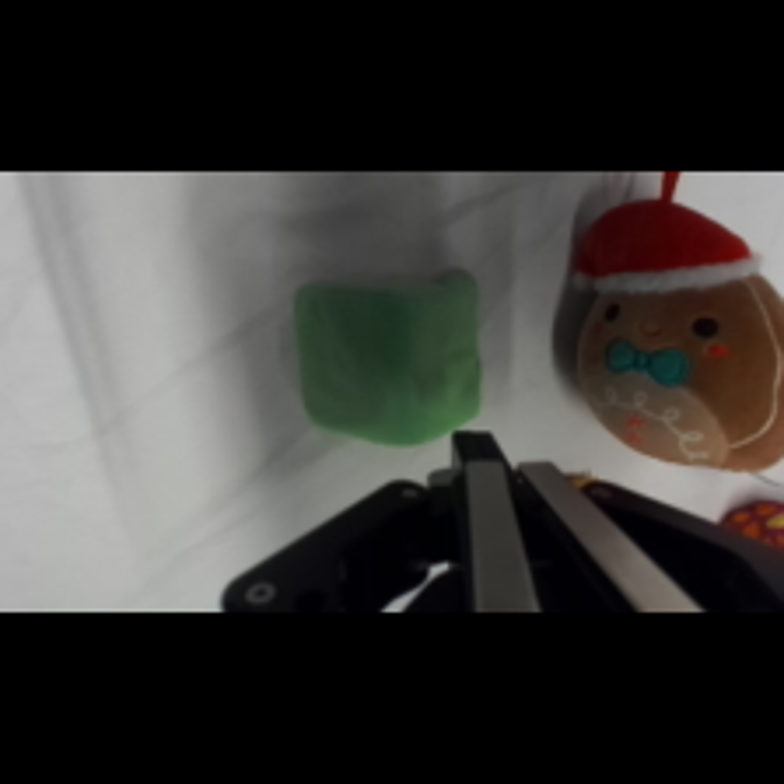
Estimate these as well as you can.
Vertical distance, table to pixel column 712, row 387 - 8.5 cm.
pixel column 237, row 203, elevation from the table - 0.0 cm.
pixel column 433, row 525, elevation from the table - 14.7 cm.
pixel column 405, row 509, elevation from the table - 15.1 cm.
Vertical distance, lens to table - 24.2 cm.
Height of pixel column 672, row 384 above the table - 7.7 cm.
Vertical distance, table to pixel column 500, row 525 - 16.6 cm.
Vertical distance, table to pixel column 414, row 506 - 15.0 cm.
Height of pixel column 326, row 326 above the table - 2.0 cm.
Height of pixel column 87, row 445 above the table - 0.0 cm.
